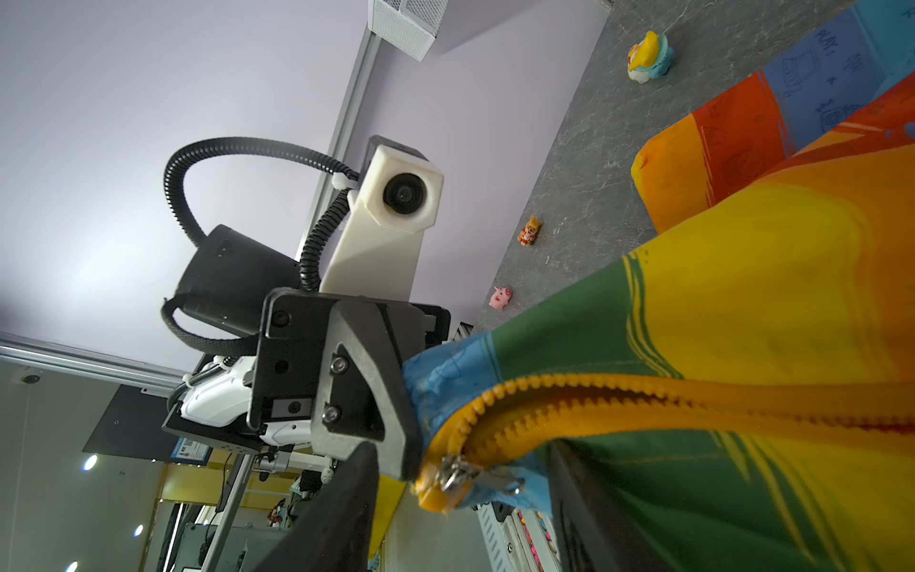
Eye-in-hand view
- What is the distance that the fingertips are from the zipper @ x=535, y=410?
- 2.7 centimeters
